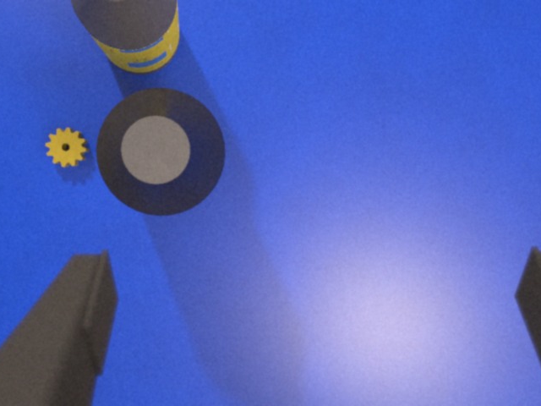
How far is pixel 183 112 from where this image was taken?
1.087ft

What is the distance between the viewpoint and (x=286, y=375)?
0.510 metres

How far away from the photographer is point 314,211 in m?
0.505

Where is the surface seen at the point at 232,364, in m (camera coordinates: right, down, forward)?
(-0.029, 0.123, 0.505)

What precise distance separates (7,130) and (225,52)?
0.167 meters

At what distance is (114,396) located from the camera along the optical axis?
0.495 m

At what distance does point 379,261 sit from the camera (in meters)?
0.514

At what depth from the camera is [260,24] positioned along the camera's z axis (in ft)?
1.614

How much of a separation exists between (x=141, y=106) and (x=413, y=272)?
276 mm

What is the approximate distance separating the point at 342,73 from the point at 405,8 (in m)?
0.069

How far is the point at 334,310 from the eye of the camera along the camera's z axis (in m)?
0.512

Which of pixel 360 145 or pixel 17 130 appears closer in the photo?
pixel 17 130

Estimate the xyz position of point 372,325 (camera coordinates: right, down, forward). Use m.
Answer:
(0.079, 0.095, 0.516)

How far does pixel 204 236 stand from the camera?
1.628ft
